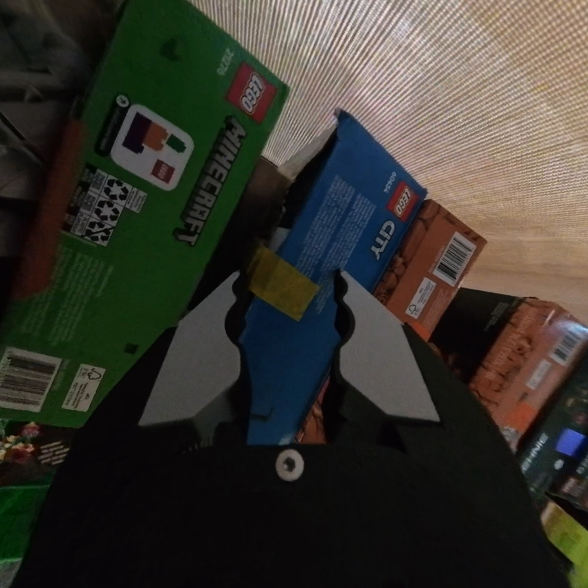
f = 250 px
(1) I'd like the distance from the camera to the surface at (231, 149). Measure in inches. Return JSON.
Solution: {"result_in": 5.0}
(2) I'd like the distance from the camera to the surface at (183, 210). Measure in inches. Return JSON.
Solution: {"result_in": 5.0}
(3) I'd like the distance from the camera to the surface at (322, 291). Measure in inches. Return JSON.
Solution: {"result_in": 6.1}
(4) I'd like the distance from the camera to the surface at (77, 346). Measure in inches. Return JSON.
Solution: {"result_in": 5.0}
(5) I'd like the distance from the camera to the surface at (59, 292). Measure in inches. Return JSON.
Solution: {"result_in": 4.7}
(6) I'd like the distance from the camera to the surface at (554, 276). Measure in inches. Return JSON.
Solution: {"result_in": 11.6}
